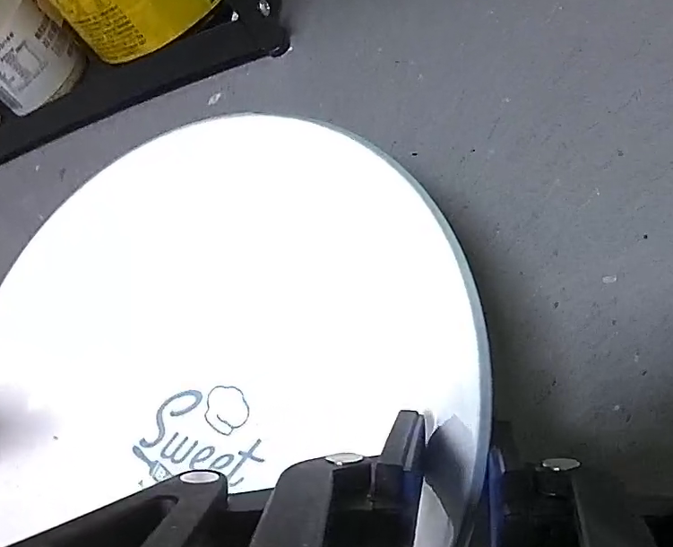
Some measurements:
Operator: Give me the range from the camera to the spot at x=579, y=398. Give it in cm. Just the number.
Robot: 17.5
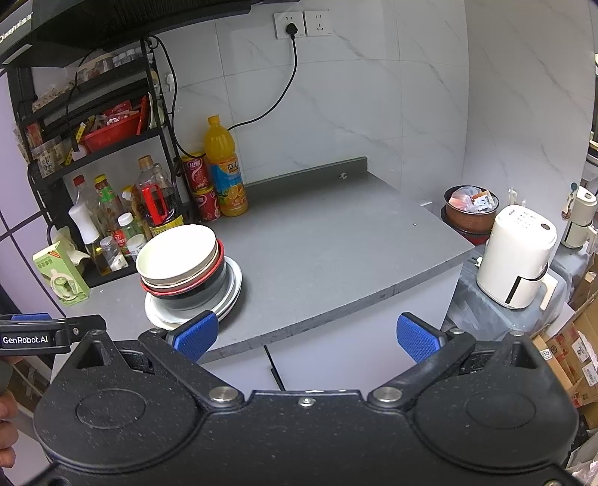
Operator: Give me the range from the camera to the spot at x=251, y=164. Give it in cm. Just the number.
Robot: 79.5
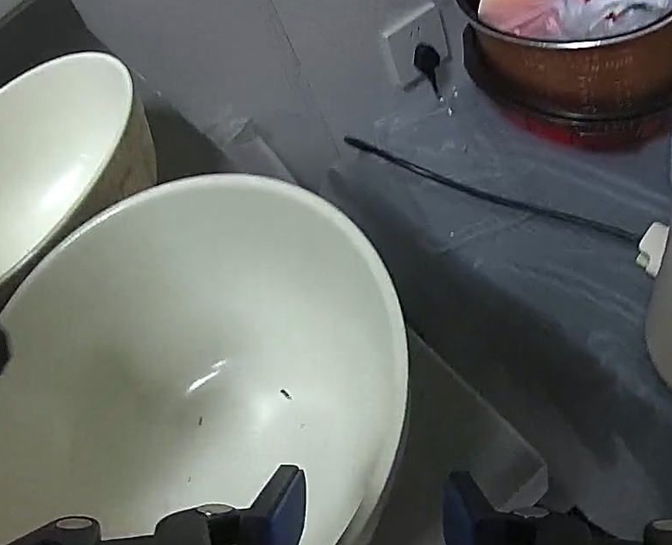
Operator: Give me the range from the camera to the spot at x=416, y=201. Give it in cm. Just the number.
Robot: 58.9
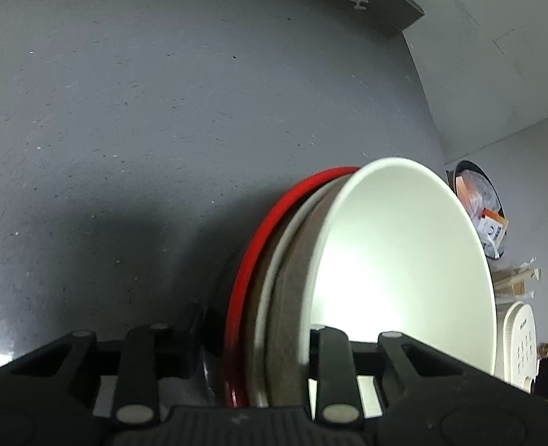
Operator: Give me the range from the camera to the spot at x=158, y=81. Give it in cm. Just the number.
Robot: 21.2
